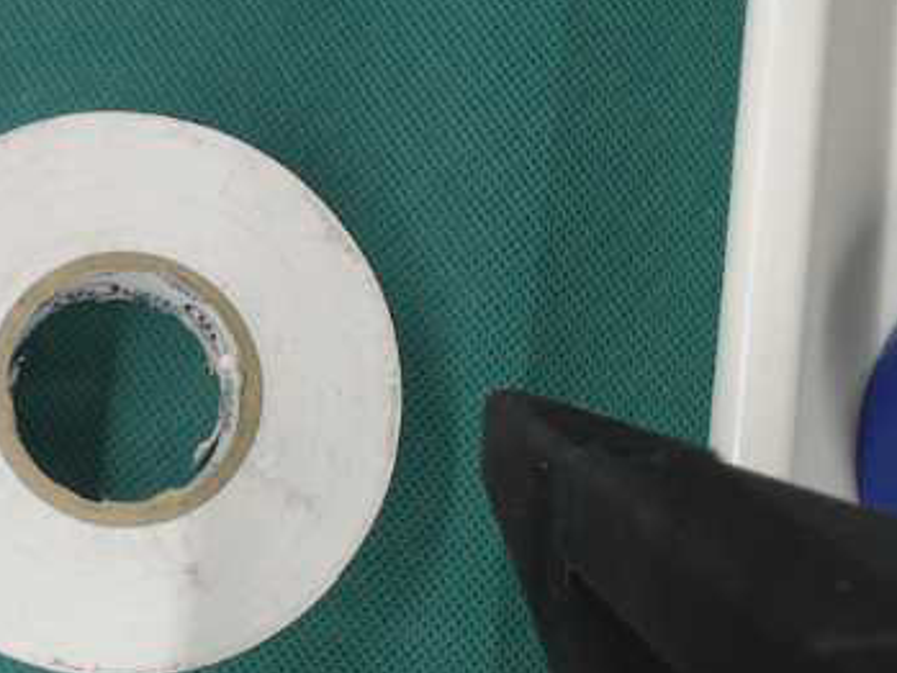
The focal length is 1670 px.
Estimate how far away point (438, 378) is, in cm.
24.5
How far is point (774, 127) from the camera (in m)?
0.212
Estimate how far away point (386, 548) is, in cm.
24.0
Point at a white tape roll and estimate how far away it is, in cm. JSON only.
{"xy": [158, 211], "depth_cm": 22.3}
